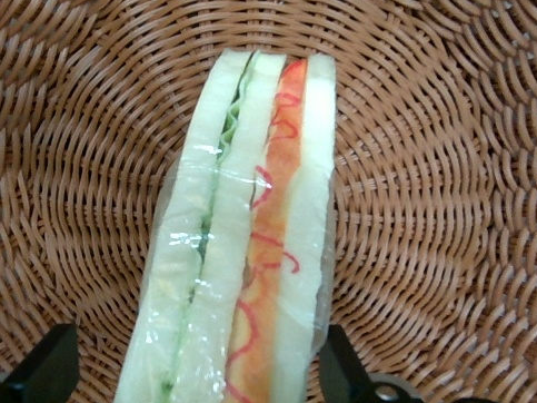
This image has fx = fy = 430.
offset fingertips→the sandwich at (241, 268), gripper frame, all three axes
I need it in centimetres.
1 centimeter right, then 4 centimeters up, then 3 centimeters back.
